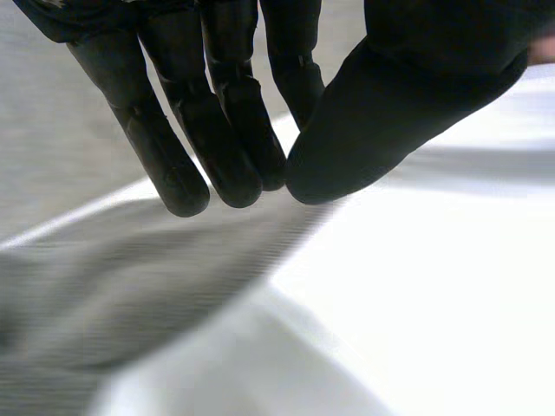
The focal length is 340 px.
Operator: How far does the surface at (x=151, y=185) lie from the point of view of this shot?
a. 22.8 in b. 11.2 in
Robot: a
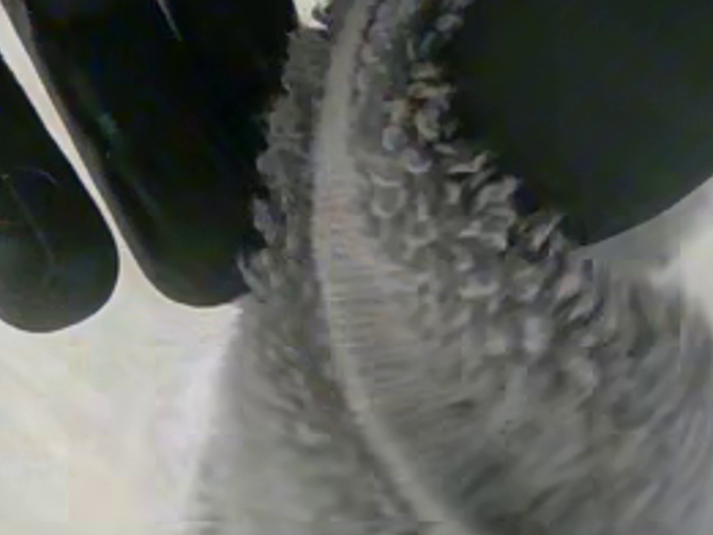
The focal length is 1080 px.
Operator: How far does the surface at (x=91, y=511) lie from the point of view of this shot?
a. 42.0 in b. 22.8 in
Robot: b
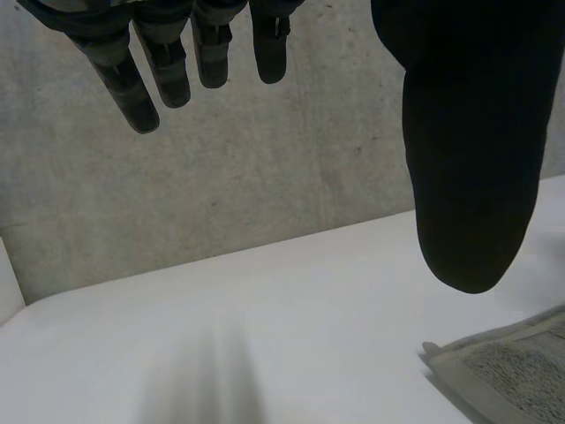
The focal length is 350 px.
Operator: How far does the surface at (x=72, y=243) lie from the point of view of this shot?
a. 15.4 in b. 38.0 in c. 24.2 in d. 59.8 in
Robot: c
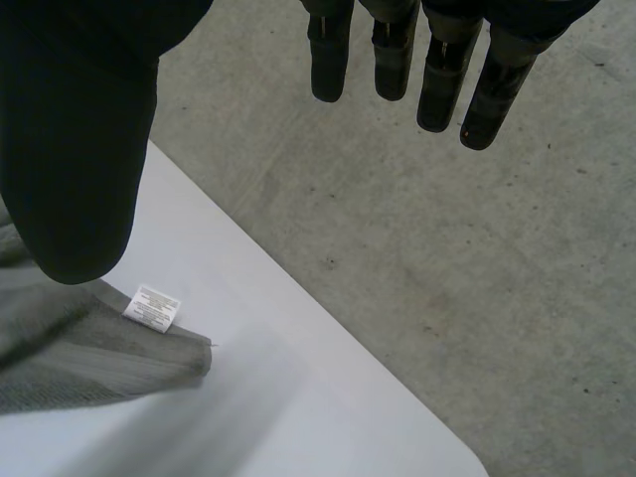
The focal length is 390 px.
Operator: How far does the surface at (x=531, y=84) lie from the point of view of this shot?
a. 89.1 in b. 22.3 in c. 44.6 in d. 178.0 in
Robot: b
